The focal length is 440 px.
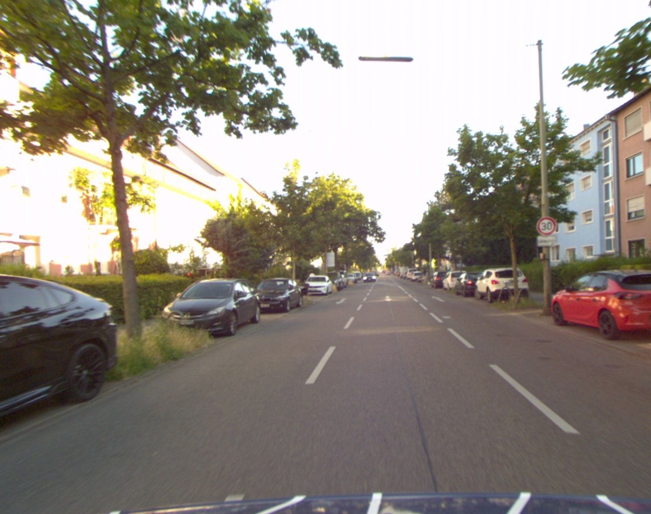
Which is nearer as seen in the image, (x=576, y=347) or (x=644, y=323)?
(x=644, y=323)

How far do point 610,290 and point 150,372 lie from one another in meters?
9.15

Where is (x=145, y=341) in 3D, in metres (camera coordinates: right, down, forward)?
(-3.29, 1.60, 8.61)

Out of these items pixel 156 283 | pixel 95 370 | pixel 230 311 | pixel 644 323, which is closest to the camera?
pixel 95 370

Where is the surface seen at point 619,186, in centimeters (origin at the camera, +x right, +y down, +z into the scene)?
(2044, -490, 2816)

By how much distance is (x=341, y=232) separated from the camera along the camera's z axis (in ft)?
148

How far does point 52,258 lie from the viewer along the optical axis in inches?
926

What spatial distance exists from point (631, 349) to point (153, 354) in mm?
9182

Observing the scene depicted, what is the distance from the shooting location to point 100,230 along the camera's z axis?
26118mm

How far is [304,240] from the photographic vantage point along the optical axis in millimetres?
23269

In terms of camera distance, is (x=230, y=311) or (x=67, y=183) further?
(x=67, y=183)

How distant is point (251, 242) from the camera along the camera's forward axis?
96.0 ft

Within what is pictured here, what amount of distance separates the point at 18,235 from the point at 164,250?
13.2 metres

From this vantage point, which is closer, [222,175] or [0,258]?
[0,258]

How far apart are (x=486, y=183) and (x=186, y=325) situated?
11.2 meters

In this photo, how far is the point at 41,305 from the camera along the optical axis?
568 cm

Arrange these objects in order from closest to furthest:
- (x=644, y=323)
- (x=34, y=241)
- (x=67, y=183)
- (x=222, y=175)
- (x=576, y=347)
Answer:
(x=644, y=323) < (x=576, y=347) < (x=34, y=241) < (x=67, y=183) < (x=222, y=175)

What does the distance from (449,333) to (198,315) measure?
6378mm

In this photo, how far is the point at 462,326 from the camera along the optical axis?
12.4 meters

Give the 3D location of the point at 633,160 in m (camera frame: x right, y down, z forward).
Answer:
(20.65, -6.49, 27.14)

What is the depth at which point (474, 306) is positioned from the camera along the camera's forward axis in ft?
62.5

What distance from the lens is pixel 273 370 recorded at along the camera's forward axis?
7.75 m

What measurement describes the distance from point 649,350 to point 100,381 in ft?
30.7
